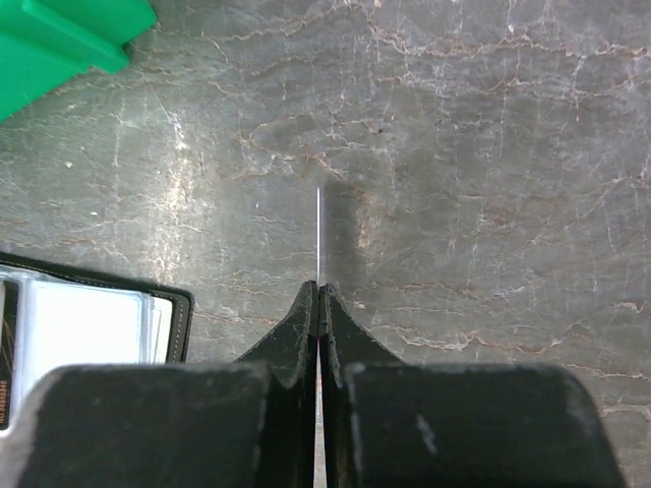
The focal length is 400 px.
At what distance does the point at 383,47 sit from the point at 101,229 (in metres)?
0.166

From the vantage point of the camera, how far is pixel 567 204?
203 mm

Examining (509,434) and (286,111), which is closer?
(509,434)

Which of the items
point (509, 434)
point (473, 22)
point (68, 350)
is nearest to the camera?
point (509, 434)

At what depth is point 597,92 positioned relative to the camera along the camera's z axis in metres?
0.192

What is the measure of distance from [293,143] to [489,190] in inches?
3.99

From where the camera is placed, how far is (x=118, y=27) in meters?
0.163

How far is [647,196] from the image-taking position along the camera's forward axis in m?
0.202

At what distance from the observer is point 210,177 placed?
0.197 m

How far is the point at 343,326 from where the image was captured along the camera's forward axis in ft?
0.332

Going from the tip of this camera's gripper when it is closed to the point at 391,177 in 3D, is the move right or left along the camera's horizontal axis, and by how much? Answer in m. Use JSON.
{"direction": "right", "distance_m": 0.036}

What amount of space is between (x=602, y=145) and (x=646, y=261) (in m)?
0.068

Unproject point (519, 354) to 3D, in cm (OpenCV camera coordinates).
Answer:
(10.8, 6.0, 21.9)

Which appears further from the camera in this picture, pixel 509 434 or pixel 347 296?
pixel 347 296

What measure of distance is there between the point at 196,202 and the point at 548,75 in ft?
0.599

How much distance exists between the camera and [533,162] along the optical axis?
19.8 cm

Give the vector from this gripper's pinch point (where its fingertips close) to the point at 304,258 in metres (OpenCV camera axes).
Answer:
(-0.008, -0.011, 0.057)

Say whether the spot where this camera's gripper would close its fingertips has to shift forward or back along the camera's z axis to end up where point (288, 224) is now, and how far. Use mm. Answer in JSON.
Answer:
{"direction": "forward", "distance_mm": 53}

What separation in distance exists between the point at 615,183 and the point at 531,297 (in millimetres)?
71

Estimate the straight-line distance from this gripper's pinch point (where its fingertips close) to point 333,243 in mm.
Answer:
59

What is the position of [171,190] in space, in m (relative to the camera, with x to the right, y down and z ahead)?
(-0.076, -0.027, 0.198)

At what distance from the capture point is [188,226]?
202mm

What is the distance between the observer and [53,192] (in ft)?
0.648

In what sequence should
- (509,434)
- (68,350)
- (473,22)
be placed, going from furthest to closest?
(68,350), (473,22), (509,434)

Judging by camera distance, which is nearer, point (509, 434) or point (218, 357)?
point (509, 434)

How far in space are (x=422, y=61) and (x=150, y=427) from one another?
0.196 meters

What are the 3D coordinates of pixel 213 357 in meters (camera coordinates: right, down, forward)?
(-0.060, 0.061, 0.217)
